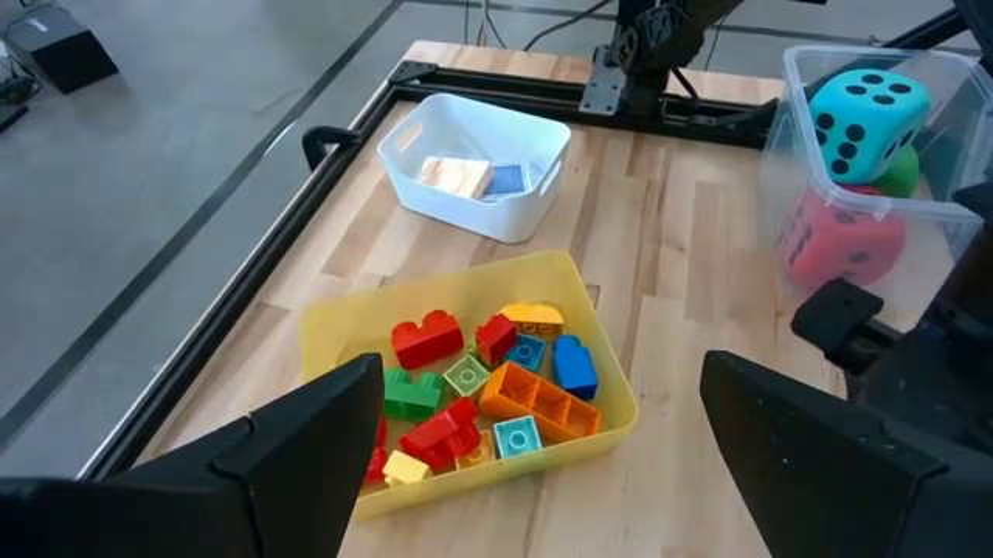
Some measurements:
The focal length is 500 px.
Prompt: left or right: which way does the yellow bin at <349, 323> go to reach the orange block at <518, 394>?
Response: right

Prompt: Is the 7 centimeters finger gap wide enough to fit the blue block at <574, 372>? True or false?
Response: true

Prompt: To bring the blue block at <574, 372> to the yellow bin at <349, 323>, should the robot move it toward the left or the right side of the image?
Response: left

